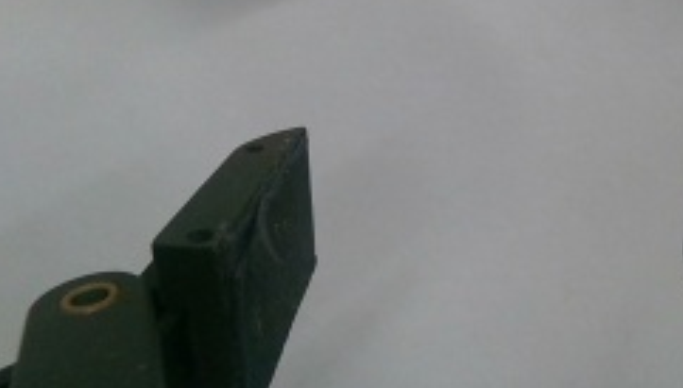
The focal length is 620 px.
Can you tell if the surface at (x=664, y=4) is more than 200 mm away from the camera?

yes

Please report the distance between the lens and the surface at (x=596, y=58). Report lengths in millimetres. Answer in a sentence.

From the lens, the surface at (x=596, y=58) is about 254 mm away.

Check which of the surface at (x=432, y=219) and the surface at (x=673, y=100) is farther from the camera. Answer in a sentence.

For the surface at (x=432, y=219) versus the surface at (x=673, y=100), the deeper object is the surface at (x=673, y=100).

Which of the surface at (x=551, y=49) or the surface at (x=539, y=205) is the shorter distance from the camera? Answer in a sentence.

Between the surface at (x=539, y=205) and the surface at (x=551, y=49), the nearer to the camera turns out to be the surface at (x=539, y=205).

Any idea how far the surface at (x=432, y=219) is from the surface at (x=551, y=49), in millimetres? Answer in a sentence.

The distance of the surface at (x=432, y=219) from the surface at (x=551, y=49) is about 111 mm.

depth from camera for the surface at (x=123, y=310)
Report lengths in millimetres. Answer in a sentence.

The distance between the lens and the surface at (x=123, y=310) is 72 mm.

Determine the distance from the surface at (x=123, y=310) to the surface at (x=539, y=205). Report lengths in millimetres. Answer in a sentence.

The real-world distance between the surface at (x=123, y=310) and the surface at (x=539, y=205) is approximately 158 mm.

